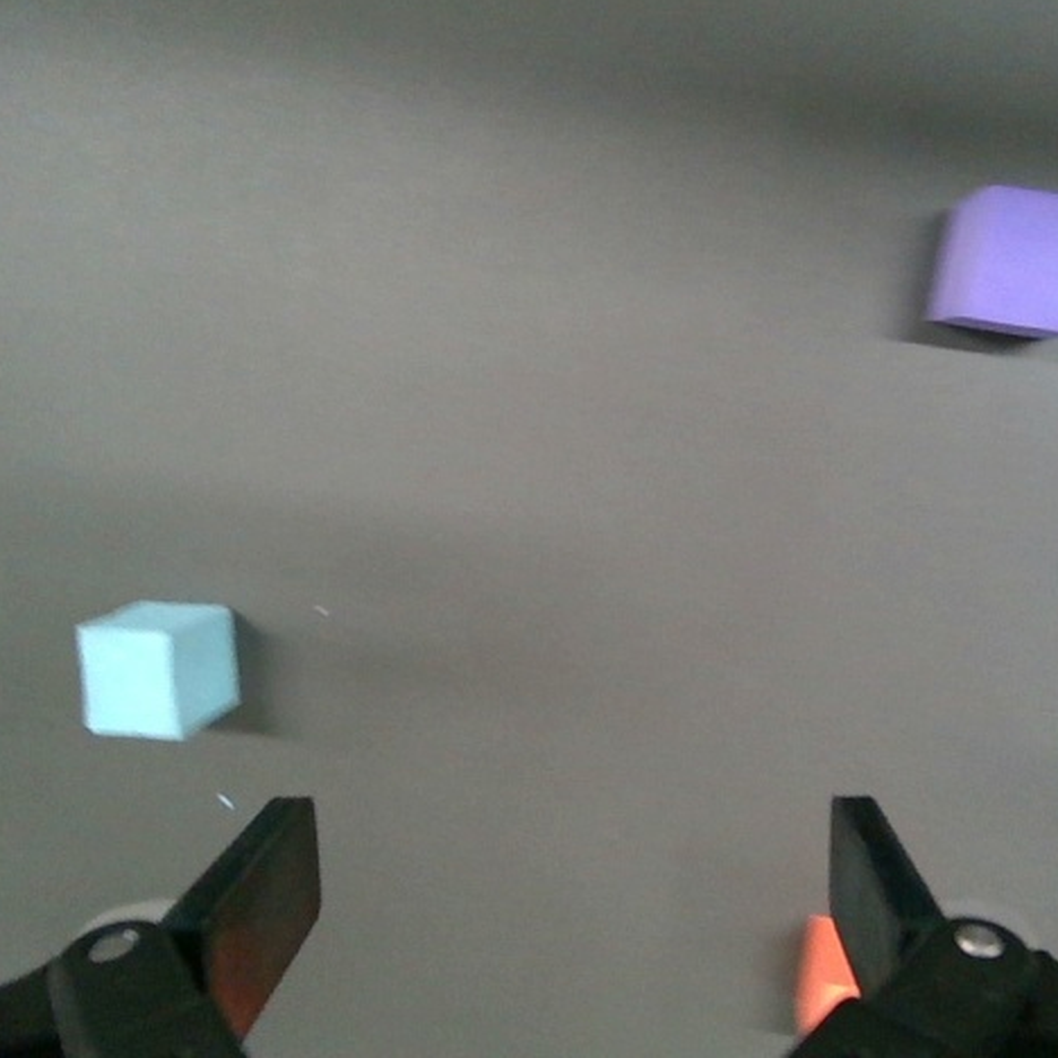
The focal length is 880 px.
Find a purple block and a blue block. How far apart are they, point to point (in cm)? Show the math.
Purple block: at (1029, 261), depth ≈ 39.7 cm
Blue block: at (157, 670), depth ≈ 48.5 cm
Offset in the image plane ≈ 48.8 cm
Depth offset = 48.5 - 39.7 = 8.8 cm
Distance = √(offset in the image plane² + depth offset²) = √(48.8² + 8.8²) = 49.6 cm
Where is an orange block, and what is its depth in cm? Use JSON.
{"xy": [819, 973], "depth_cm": 50.1}
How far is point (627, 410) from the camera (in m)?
0.49
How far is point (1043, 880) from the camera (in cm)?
50.6
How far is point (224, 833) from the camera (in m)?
0.57
